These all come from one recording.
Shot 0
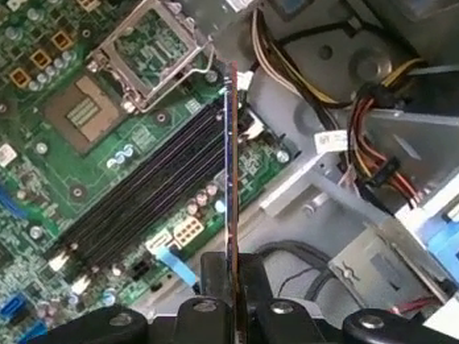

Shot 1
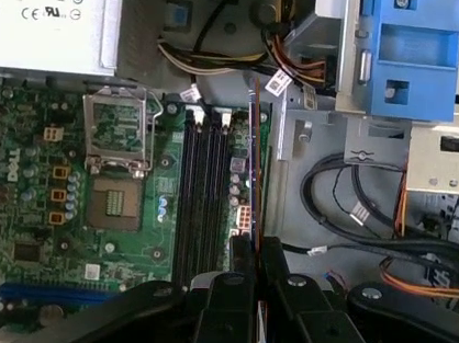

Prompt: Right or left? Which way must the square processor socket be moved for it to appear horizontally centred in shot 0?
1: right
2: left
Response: 1: right

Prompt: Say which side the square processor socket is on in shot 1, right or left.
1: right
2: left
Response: 2: left

